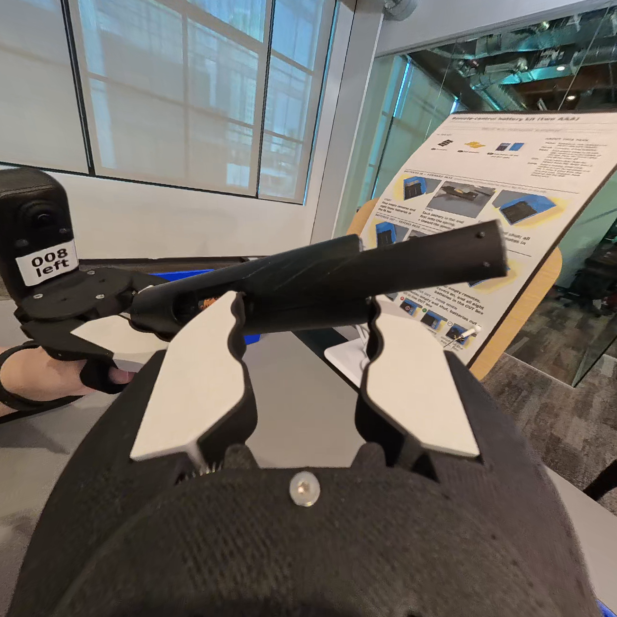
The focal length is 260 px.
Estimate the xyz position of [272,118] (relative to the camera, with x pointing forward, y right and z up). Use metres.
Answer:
(2.868, -0.393, 2.106)

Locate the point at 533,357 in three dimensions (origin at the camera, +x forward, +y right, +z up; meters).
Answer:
(2.420, 2.107, -0.455)

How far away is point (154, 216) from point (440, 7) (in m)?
3.213

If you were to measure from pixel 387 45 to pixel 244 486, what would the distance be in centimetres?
390.7

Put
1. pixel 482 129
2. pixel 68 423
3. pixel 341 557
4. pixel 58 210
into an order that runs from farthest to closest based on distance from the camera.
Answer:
pixel 482 129
pixel 68 423
pixel 58 210
pixel 341 557

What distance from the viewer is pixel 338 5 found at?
2.678 m

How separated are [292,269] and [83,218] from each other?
2967 millimetres

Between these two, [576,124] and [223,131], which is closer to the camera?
[576,124]

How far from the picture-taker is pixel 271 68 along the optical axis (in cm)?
264.2

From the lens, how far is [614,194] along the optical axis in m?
4.066

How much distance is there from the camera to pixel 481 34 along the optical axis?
2.181 meters

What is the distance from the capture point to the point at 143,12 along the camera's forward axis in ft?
6.455

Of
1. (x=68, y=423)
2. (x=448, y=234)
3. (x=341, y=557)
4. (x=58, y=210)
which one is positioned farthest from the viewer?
(x=68, y=423)

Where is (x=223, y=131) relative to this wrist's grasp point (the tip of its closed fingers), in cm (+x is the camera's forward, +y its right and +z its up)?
(249.6, -86.6, 180.2)

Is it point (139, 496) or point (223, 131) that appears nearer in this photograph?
point (139, 496)

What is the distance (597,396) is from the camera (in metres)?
2.009

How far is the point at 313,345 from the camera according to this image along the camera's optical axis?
0.620 m

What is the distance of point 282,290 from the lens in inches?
5.21

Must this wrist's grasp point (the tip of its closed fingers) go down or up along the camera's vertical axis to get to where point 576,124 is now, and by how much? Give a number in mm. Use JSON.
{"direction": "up", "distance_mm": 260}

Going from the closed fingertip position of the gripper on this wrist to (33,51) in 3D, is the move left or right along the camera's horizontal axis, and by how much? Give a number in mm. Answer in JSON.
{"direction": "left", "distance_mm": 1861}

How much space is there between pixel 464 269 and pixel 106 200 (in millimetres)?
3003

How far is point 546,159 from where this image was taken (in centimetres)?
37.0

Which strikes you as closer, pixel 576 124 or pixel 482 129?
pixel 576 124

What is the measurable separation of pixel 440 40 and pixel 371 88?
2.769 feet

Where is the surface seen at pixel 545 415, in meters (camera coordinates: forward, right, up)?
(1.686, 1.542, -0.698)

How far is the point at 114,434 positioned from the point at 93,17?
3122 mm

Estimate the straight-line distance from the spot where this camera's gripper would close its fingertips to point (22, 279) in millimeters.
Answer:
213
